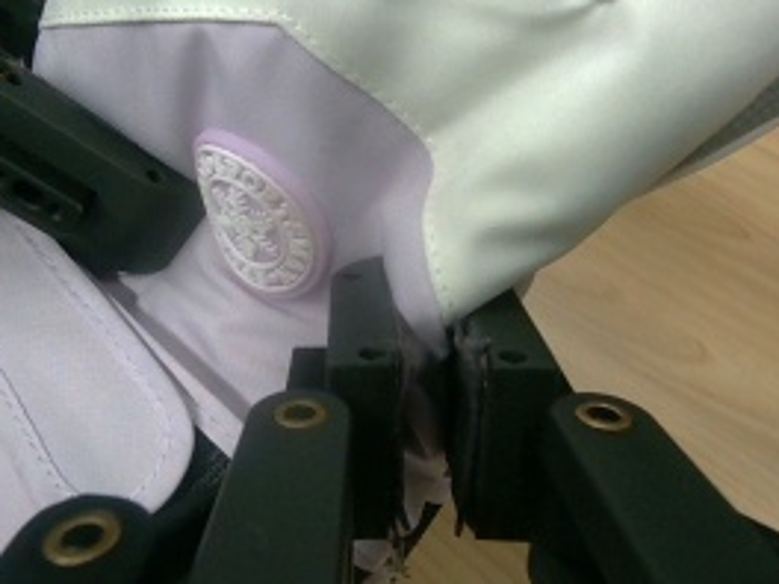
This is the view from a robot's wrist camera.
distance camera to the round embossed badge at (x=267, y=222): 99 millimeters
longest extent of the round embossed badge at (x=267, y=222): 29 millimeters
